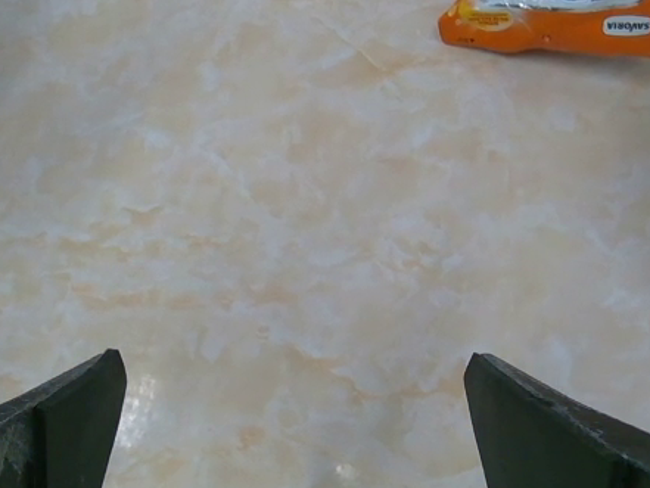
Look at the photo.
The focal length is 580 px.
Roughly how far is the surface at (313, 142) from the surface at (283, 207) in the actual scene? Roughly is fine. The distance is about 2 inches.
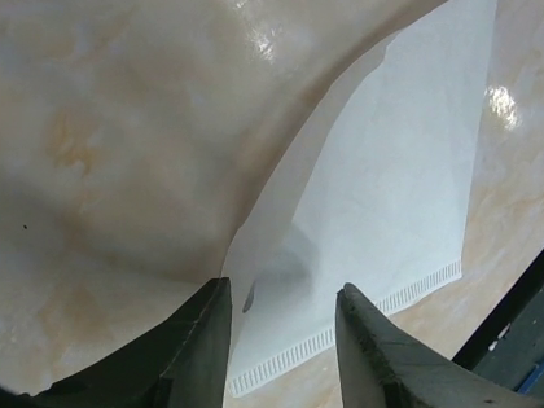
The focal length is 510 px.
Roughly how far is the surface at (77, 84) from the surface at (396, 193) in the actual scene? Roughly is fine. The distance is about 4 inches.
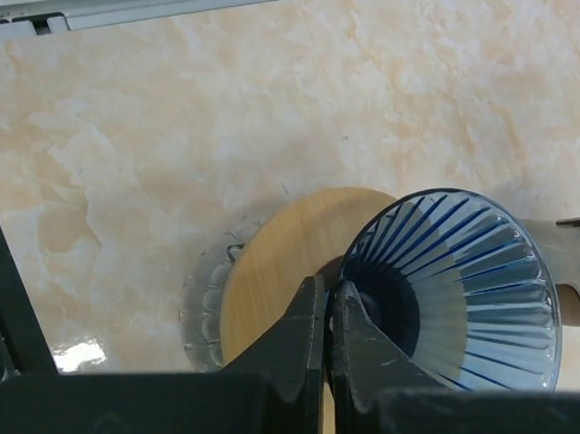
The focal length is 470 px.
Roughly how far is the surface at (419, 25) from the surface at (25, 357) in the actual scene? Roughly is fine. The distance is about 14 inches.
